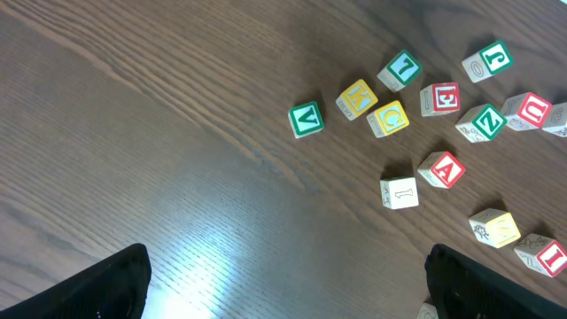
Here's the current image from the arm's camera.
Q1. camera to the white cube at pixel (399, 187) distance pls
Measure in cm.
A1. 30.3 centimetres

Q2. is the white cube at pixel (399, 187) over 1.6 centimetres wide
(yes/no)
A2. yes

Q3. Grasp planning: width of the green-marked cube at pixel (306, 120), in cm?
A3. 3.3 centimetres

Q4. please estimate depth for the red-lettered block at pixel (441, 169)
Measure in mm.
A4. 305 millimetres

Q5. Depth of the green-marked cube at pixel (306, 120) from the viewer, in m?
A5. 0.302 metres

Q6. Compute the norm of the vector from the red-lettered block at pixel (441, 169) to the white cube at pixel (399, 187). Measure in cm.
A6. 5.0 centimetres

